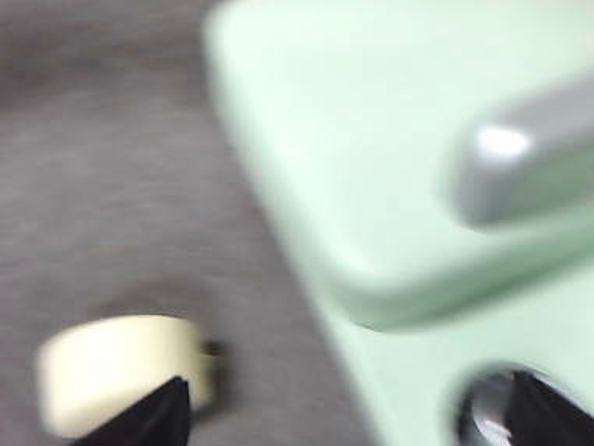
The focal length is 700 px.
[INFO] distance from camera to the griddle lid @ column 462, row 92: 286mm
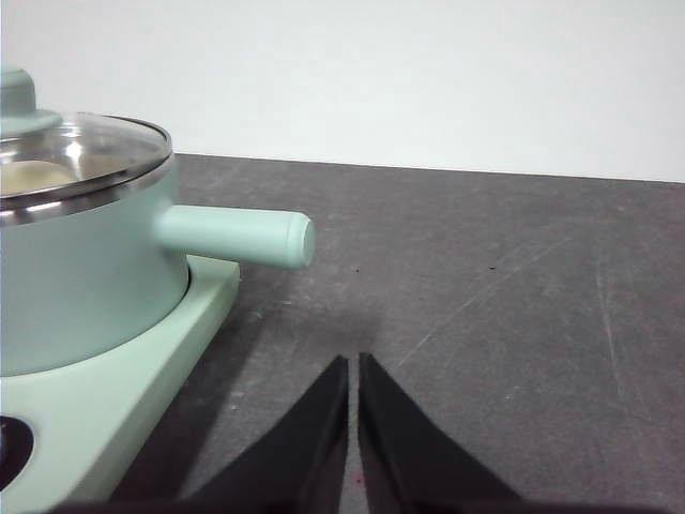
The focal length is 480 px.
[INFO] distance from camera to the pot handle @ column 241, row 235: 253mm
